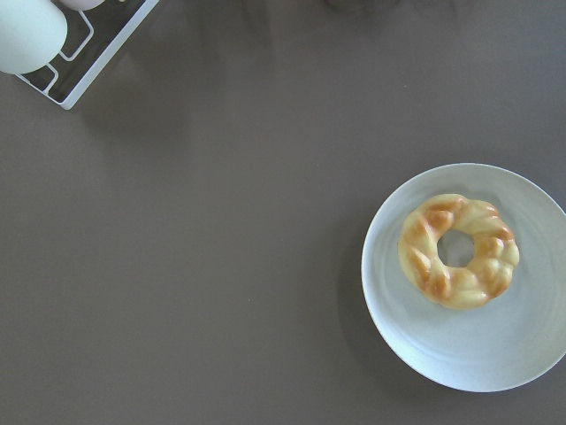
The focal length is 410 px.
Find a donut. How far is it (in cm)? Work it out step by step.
Location: (458, 288)
Edge pixels: (423, 203), (490, 299)
Apparent size = √((490 - 423)² + (299 - 203)²) = 117 px
Real size ≈ 10.0 cm
Depth = focal length × real size / apparent size = 410 × 10.0 / 117 = 35.0 cm
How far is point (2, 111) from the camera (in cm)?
43.1
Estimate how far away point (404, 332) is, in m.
0.370
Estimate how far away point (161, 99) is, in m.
0.427
